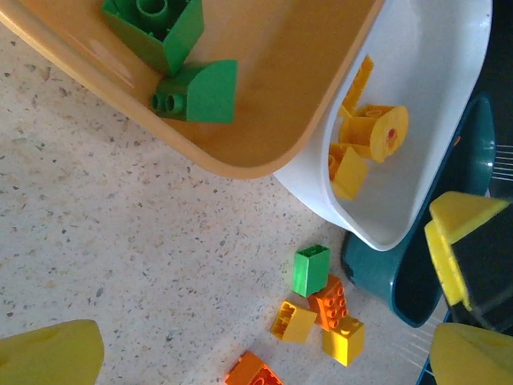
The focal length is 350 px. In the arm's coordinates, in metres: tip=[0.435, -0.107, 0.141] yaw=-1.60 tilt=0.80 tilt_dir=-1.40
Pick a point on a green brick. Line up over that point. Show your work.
Green brick: at (312, 270)
Going straight down, the gripper lands at: (93, 222)
Gap right in the image: about 0.166 m
Gap up in the image: about -0.083 m
Image right, in the arm's axes = (cos(yaw), sin(yaw)) = (cos(-1.60), sin(-1.60)) = (-0.029, -1.000)
Image up, in the arm's axes = (-sin(yaw), cos(yaw)) = (1.000, -0.029)
Move = gap right * image right + gap up * image up = 0.166 * (-0.029, -1.000) + (-0.083) * (1.000, -0.029) = (-0.088, -0.164) m
Goal = tip + move = (0.435, -0.107) + (-0.088, -0.164) = (0.347, -0.271) m
Length of the move = sqrt((-0.088)^2 + (-0.164)^2) = 0.186 m
Lined up already (within 0.02 m)? 0.186 >= 0.02, so no
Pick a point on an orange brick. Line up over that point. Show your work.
Orange brick: at (253, 383)
Going straight down, the gripper lands at: (93, 222)
Gap right in the image: about 0.093 m
Gap up in the image: about -0.156 m
Image right, in the arm's axes = (cos(yaw), sin(yaw)) = (cos(-1.60), sin(-1.60)) = (-0.029, -1.000)
Image up, in the arm's axes = (-sin(yaw), cos(yaw)) = (1.000, -0.029)
Move = gap right * image right + gap up * image up = 0.093 * (-0.029, -1.000) + (-0.156) * (1.000, -0.029) = (-0.159, -0.088) m
Goal = tip + move = (0.435, -0.107) + (-0.159, -0.088) = (0.276, -0.195) m
Length of the move = sqrt((-0.159)^2 + (-0.088)^2) = 0.182 m
Lined up already (within 0.02 m)? 0.182 >= 0.02, so no
